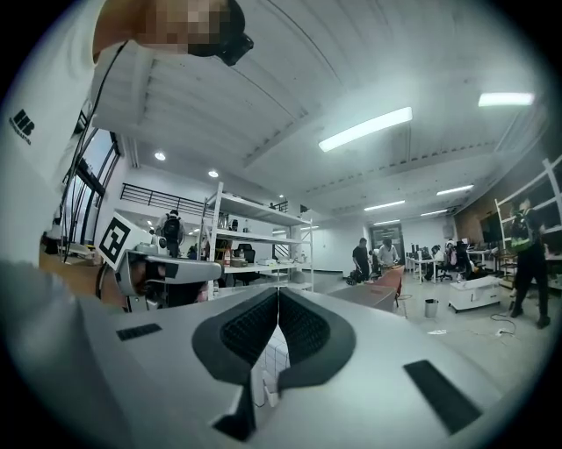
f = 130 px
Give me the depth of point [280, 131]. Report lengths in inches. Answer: 70 inches
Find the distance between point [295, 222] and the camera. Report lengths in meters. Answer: 2.77 meters
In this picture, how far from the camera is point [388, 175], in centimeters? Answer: 229 centimeters
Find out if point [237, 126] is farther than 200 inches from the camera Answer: no
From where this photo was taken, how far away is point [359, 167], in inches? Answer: 99 inches
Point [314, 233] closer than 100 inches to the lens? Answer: no
